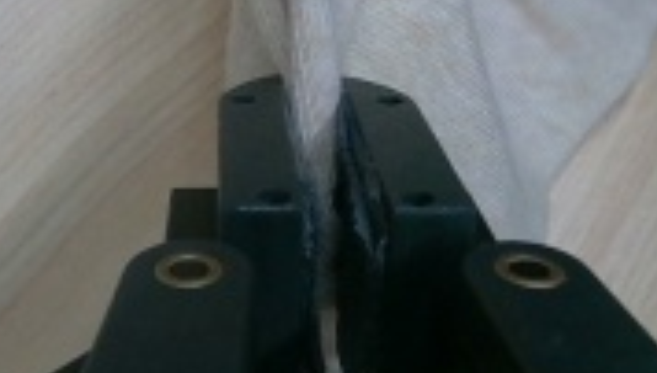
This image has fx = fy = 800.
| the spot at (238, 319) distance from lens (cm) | 7.0 |
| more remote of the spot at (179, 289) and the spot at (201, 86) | spot at (201, 86) |
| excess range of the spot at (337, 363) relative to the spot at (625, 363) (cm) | 3.0 |
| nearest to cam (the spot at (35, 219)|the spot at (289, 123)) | spot at (289, 123) |
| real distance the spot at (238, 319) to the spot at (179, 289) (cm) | 0.7 |
